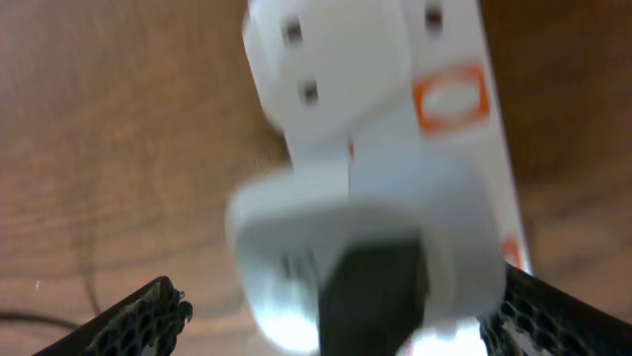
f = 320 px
| the point at [40, 222] depth from viewpoint | 18.7 centimetres |
| closer to camera (the point at [482, 230] vs the point at [211, 323]) | the point at [482, 230] |
| front-most of the point at [556, 186], the point at [216, 339] | the point at [556, 186] |
| farther from camera (the point at [365, 316] vs the point at [122, 297]) | the point at [122, 297] |
| point-to-point distance the point at [365, 316]–the point at [211, 323] | 15.0 centimetres |
